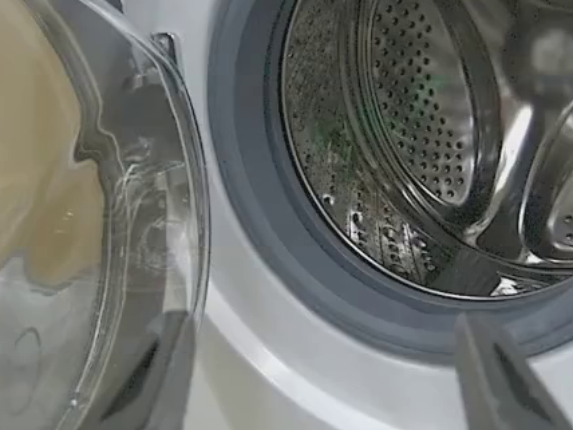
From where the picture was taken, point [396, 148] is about 86.8 cm away.
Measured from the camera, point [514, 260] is 79.7 cm away.
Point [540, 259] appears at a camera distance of 77.1 cm.
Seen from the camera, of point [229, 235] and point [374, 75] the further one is point [374, 75].
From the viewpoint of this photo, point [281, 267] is 53.4 cm away.
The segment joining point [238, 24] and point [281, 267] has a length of 18.4 cm.
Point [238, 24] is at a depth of 48.2 cm.
